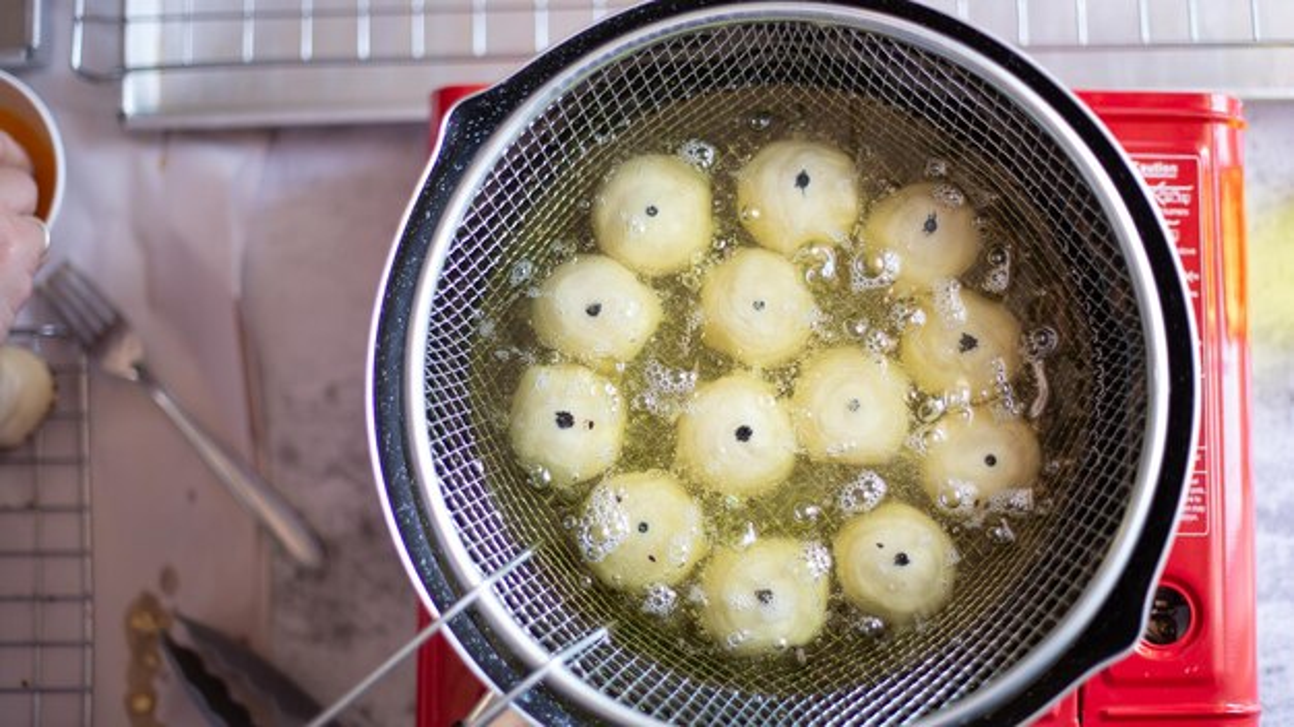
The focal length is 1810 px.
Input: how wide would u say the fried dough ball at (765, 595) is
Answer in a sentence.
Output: The physical width of the fried dough ball at (765, 595) comes out to 5.2cm.
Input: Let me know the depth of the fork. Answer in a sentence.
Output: In this image, the depth of the fork is roughly 79.7cm.
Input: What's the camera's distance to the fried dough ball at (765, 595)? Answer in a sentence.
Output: From where the picture was taken, the fried dough ball at (765, 595) is about 67.5cm away.
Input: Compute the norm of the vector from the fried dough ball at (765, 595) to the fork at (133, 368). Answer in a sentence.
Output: As the crow flies, the fried dough ball at (765, 595) to the fork at (133, 368) is 30.8cm.
